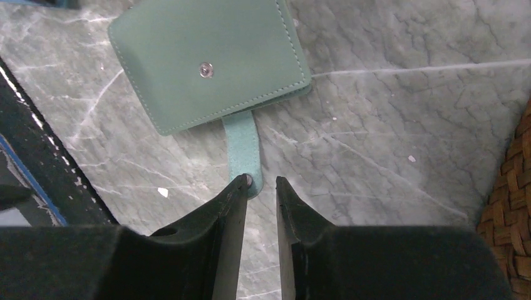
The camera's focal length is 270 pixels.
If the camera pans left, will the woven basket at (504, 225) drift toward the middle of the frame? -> No
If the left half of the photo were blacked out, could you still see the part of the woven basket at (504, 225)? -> Yes
